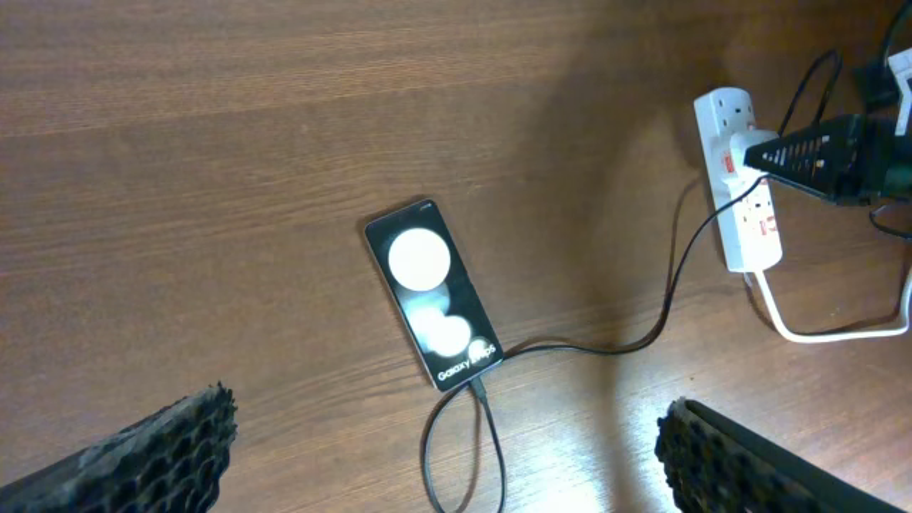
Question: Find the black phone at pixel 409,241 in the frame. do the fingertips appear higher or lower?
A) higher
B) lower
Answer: B

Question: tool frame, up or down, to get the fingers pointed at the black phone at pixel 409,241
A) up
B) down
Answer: B

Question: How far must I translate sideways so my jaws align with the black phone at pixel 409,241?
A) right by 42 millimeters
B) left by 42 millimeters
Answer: B

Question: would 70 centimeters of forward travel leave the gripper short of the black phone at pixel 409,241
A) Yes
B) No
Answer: B

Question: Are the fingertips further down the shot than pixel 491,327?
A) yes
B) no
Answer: A

